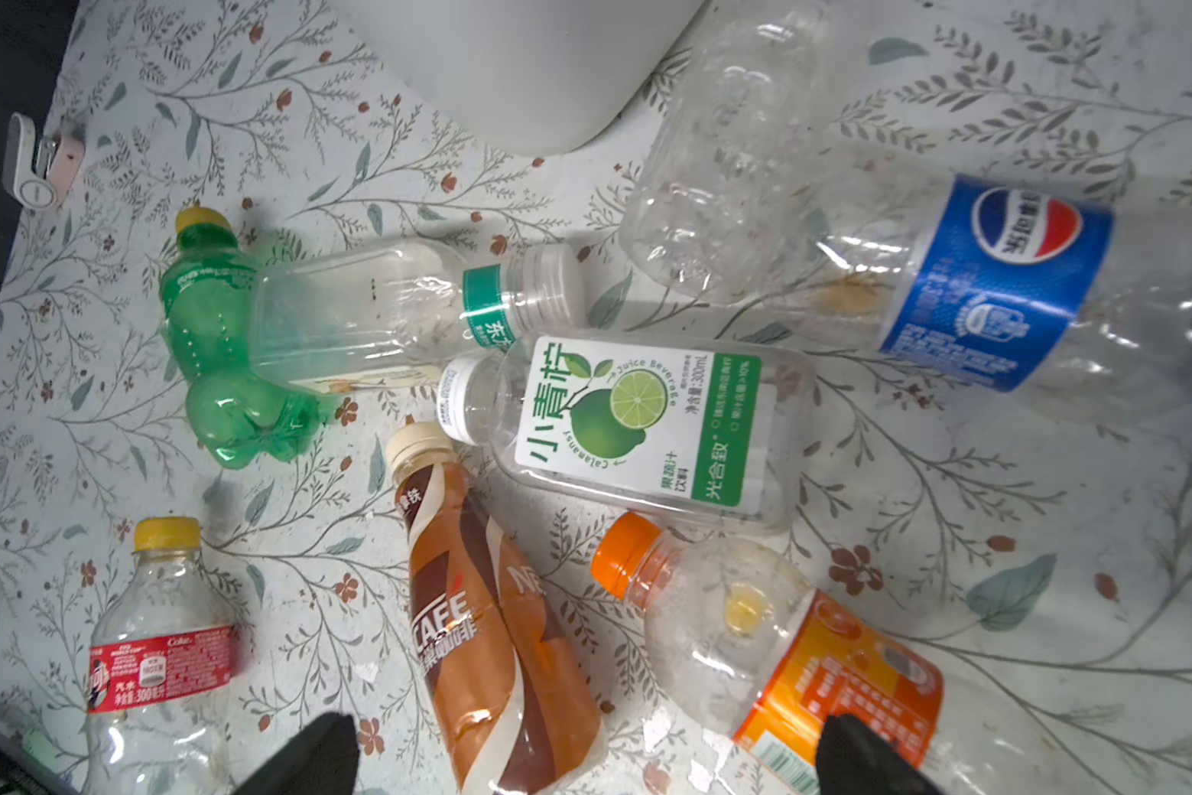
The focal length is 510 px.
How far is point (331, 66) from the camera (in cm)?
35.5
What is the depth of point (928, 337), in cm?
16.5
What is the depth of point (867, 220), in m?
0.162
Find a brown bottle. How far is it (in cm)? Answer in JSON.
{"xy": [500, 664], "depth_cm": 18.9}
